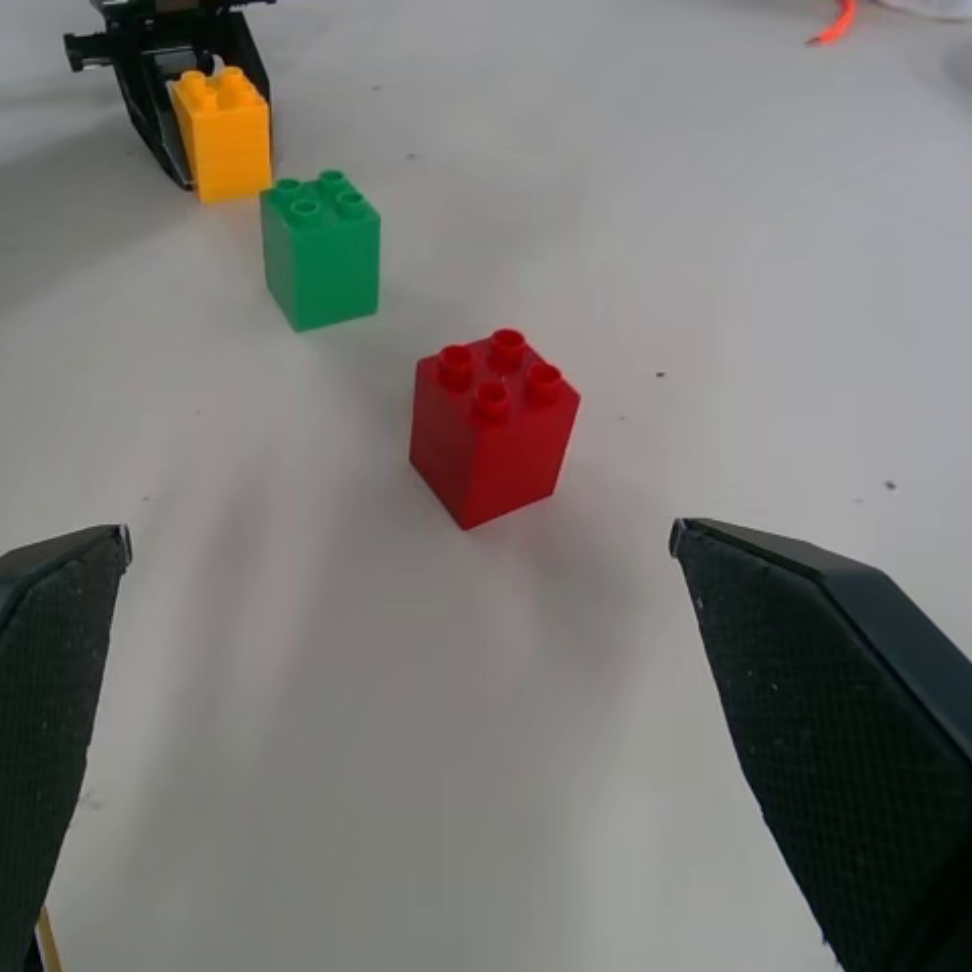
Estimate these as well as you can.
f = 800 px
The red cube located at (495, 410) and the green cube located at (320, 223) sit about 0.099 meters from each other.
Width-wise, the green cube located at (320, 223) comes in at 0.039 meters.
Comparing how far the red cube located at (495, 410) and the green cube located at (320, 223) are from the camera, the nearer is the red cube.
